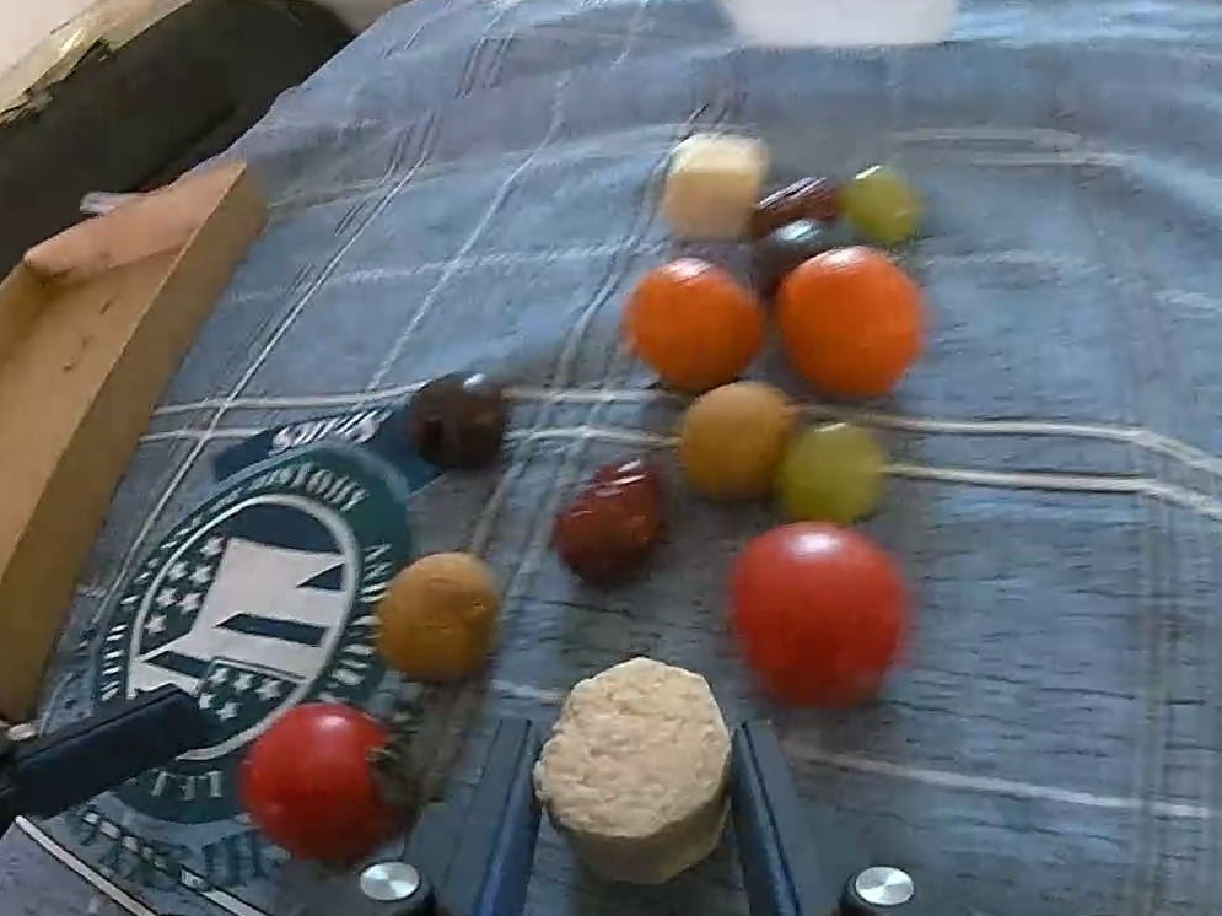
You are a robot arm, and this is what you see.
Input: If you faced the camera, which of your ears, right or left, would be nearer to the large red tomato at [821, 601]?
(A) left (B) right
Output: A
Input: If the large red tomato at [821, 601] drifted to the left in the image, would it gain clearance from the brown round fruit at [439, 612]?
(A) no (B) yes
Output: A
